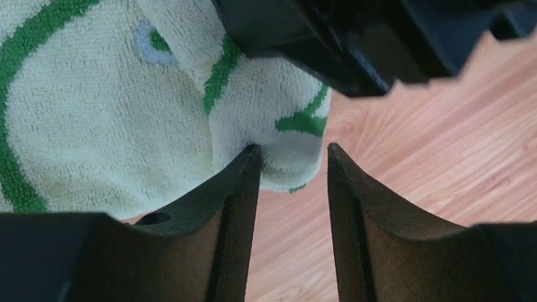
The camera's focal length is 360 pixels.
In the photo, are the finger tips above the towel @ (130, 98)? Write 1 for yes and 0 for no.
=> 0
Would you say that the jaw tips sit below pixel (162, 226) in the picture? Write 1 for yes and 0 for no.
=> 0
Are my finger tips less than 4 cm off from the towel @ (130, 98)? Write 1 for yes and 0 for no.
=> 0
